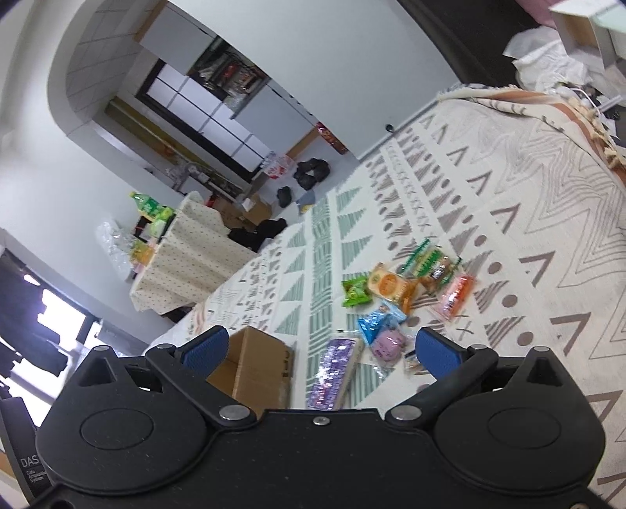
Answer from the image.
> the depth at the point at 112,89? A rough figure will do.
2.24 meters
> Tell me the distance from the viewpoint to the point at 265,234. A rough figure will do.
1.80 meters
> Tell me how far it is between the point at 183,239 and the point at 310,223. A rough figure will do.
0.61 meters
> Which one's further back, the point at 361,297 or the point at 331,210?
the point at 331,210
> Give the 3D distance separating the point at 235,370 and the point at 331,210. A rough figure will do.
0.39 meters
